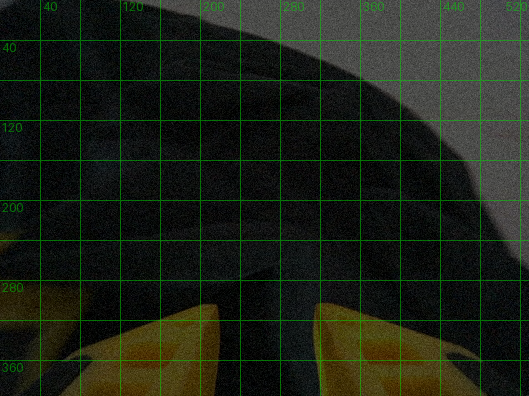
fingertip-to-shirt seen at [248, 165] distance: 3.9 inches.
